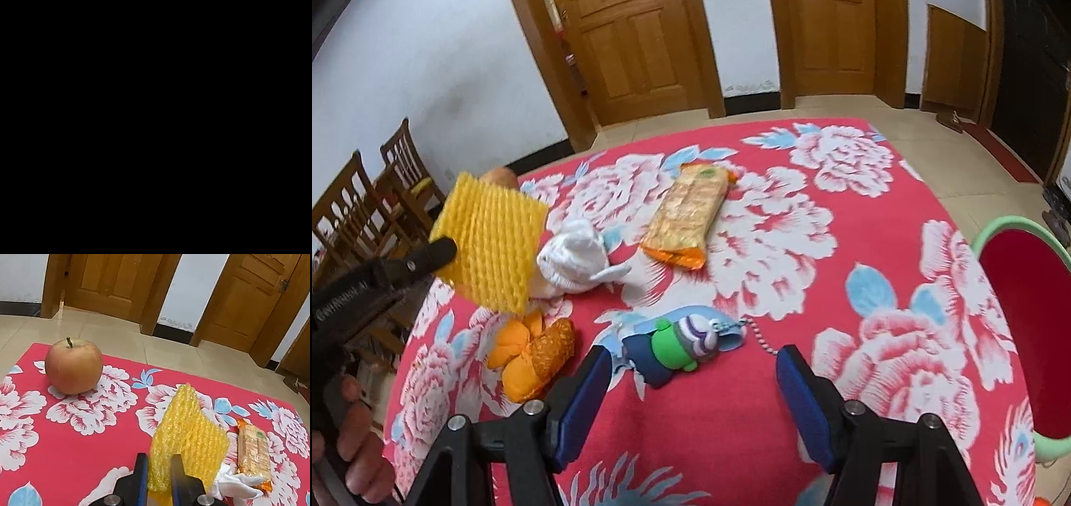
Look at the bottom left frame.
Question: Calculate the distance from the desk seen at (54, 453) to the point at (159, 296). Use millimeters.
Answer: 1630 millimetres

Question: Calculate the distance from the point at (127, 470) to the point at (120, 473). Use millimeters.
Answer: 8 millimetres

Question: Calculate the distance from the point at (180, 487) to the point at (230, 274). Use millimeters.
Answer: 1835 millimetres

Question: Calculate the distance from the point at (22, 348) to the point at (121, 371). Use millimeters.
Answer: 1200 millimetres

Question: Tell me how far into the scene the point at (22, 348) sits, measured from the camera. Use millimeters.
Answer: 1174 millimetres

